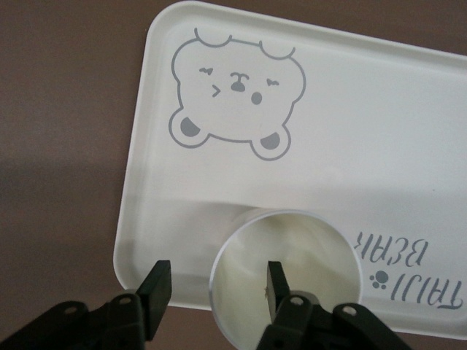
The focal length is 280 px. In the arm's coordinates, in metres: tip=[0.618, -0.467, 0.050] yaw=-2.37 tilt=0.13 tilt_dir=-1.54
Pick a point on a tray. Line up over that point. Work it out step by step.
Tray: at (265, 112)
Spot straight below the gripper: (218, 284)
Offset right in the image ≈ 0.039 m
Offset up in the image ≈ 0.112 m
Image right, in the arm's axes = (cos(yaw), sin(yaw)) = (cos(-2.37), sin(-2.37)) = (-0.717, -0.697)
Image up, in the arm's axes = (-sin(yaw), cos(yaw)) = (0.697, -0.717)
Move = offset right × image right + offset up × image up = 0.039 × (-0.717, -0.697) + 0.112 × (0.697, -0.717) = (0.050, -0.107) m
Target = tip + move = (0.618, -0.467) + (0.050, -0.107) = (0.668, -0.574) m
Distance to move = √(0.050² + (-0.107)²) = 0.118 m
Already lined up (within 0.02 m)? 0.118 ≥ 0.02, so no
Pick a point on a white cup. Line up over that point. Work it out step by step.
White cup: at (318, 259)
Spot straight below the gripper: (218, 284)
Offset right in the image ≈ 0.074 m
Offset up in the image ≈ 0.002 m
Image right, in the arm's axes = (cos(yaw), sin(yaw)) = (cos(-2.37), sin(-2.37)) = (-0.717, -0.697)
Image up, in the arm's axes = (-sin(yaw), cos(yaw)) = (0.697, -0.717)
Move = offset right × image right + offset up × image up = 0.074 × (-0.717, -0.697) + 0.002 × (0.697, -0.717) = (-0.052, -0.053) m
Target = tip + move = (0.618, -0.467) + (-0.052, -0.053) = (0.566, -0.520) m
Distance to move = √((-0.052)² + (-0.053)²) = 0.074 m
Already lined up (within 0.02 m)? 0.074 ≥ 0.02, so no
